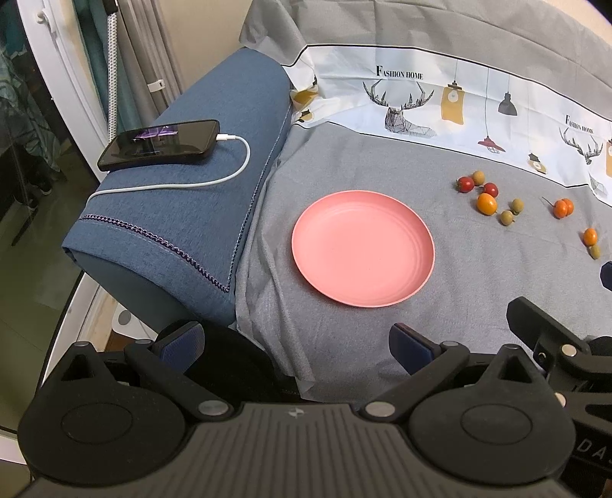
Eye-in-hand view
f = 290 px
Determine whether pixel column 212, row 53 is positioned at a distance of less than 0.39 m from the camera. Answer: no
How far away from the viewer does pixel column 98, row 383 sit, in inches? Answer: It's roughly 2.3 in from the lens.
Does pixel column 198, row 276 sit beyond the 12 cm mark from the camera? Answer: yes
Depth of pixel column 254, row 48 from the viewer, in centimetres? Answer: Roughly 57.2 cm from the viewpoint.
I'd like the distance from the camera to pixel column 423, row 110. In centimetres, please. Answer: I'd say 60.0 cm.
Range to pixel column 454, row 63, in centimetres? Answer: 51.2 cm, roughly.
